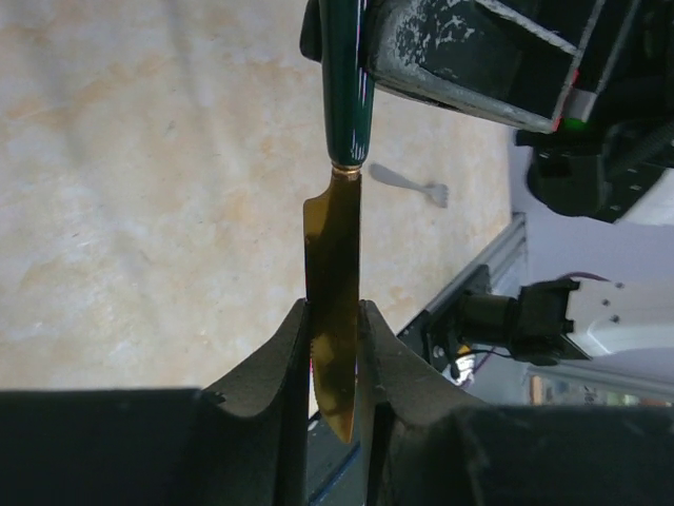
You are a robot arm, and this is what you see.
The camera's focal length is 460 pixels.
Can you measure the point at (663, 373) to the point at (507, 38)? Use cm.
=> 86.1
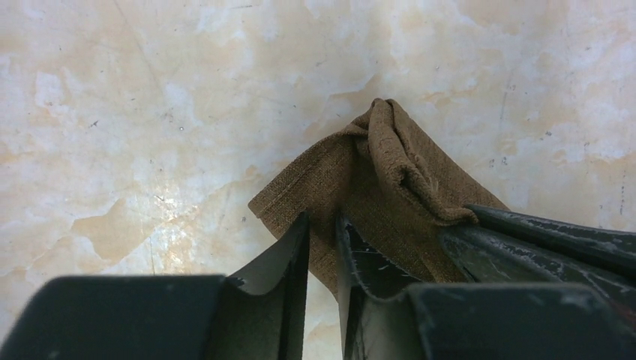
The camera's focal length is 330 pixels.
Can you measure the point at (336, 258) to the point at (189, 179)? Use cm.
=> 8.6
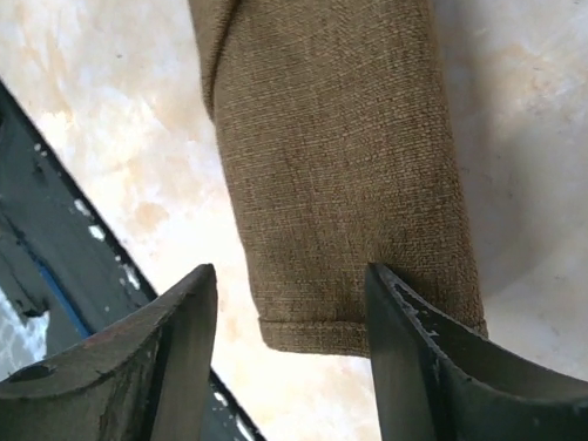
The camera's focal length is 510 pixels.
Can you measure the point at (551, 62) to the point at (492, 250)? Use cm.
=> 5.6
